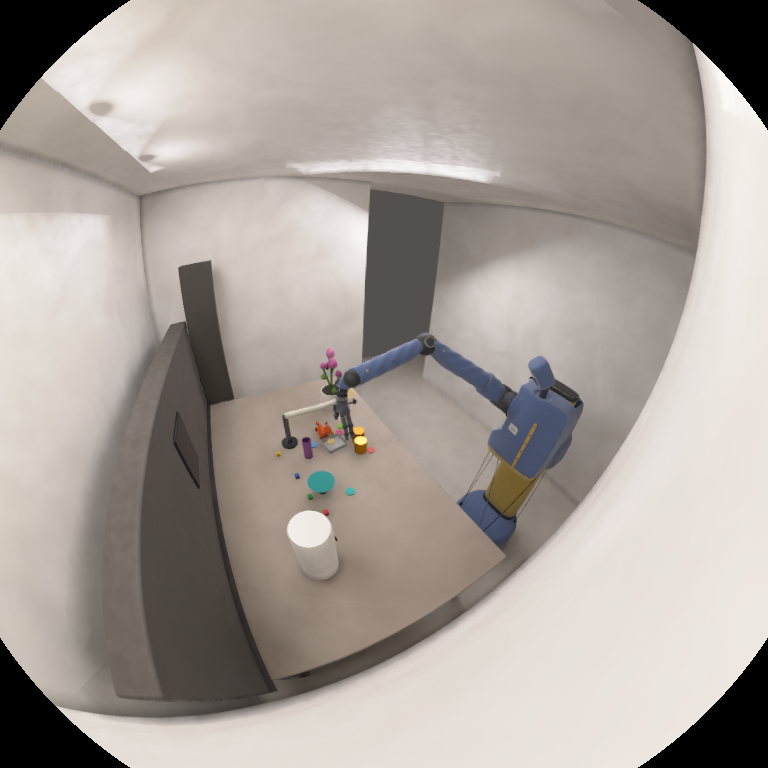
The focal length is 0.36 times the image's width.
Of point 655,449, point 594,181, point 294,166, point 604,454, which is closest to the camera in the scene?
point 655,449

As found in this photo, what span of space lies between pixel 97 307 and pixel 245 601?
145.6 cm

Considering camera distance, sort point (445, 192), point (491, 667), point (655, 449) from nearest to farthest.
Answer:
point (491, 667) < point (655, 449) < point (445, 192)

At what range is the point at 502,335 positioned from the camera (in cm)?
265.1

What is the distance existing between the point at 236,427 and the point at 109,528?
1.48m

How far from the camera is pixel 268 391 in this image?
7.306 feet

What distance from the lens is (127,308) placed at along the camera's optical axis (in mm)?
1081

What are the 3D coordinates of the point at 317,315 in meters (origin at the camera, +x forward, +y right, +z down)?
(2.328, -0.581, -0.598)

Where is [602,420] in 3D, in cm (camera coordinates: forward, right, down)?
(183.9, 186.1, 31.1)

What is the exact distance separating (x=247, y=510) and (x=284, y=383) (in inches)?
55.65

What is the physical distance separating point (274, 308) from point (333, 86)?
6.037 ft

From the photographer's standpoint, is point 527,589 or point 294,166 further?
point 294,166

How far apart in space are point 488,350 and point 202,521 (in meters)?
2.90

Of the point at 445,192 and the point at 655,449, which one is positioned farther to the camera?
the point at 445,192

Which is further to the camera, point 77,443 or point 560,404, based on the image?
point 560,404

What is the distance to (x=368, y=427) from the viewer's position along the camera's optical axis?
1939 millimetres

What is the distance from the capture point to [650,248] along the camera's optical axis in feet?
3.78

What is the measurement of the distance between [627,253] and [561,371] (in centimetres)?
119.8

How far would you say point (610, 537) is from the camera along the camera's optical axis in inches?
3.63

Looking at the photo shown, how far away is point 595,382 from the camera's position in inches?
73.04

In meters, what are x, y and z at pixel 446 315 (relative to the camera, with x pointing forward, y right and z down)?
(3.313, 0.775, -0.849)

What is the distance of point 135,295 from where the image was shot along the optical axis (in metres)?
1.21

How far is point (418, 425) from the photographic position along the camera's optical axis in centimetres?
311.3
